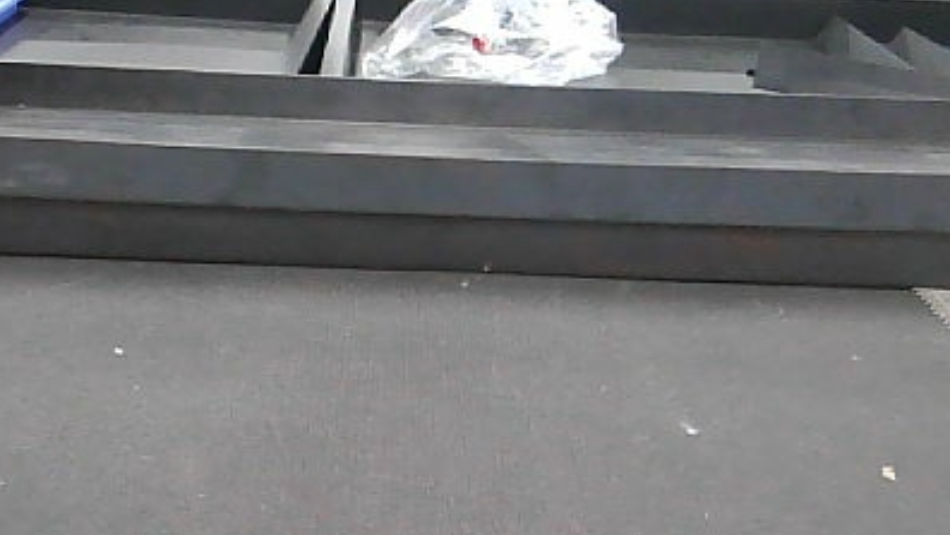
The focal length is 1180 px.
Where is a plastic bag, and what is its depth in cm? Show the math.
Position in the image: (473, 27)
Edge pixels: (394, 23), (614, 33)
Apparent size = sqrt((614 - 394)^2 + (33 - 23)^2) = 220 px
True size: about 26.3 cm
Distance = focal length * true size / apparent size = 1180 * 26.3 / 220 = 141.1 cm
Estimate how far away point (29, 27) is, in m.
1.600
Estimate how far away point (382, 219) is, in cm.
74.4
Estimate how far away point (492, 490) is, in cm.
55.7
